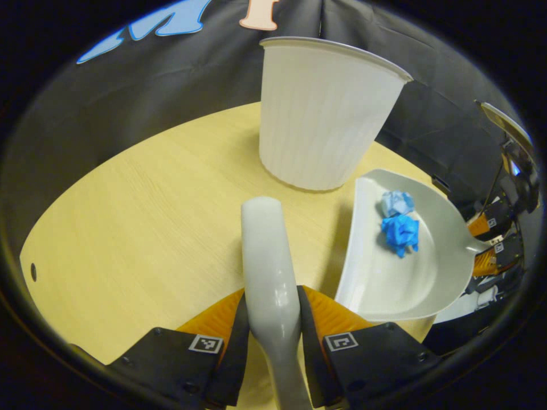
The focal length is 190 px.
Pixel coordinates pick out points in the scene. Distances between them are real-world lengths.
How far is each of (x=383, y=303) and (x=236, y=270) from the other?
178mm

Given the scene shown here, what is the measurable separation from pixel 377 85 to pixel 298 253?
0.218m

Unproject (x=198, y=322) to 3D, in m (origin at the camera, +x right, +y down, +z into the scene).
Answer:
(-0.044, 0.077, 0.078)

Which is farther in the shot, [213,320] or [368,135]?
[368,135]

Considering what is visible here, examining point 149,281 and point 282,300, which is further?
point 149,281

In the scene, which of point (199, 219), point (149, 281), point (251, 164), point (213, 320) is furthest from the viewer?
point (251, 164)

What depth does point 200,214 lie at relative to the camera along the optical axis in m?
0.205

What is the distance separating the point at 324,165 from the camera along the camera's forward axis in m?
0.213

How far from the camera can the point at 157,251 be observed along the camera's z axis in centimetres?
16.4

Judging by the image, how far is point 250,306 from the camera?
0.101 metres

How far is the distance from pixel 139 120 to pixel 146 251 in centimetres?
33.1

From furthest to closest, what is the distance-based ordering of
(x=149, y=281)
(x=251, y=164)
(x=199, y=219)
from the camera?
(x=251, y=164) > (x=199, y=219) > (x=149, y=281)

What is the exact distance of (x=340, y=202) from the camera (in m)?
0.253

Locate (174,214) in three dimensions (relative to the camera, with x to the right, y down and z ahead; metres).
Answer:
(-0.122, 0.014, 0.199)

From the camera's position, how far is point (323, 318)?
84 millimetres

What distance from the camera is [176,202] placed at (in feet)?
0.692

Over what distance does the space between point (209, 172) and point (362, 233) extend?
237 millimetres

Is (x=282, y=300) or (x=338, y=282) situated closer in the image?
(x=282, y=300)

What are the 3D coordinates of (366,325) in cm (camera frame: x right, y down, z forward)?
(5.1, 7.5, 6.8)

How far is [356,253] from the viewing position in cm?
19.4

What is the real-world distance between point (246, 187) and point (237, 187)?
0.041 ft

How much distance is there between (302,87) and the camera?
0.451ft

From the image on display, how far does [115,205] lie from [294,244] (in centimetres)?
25.9
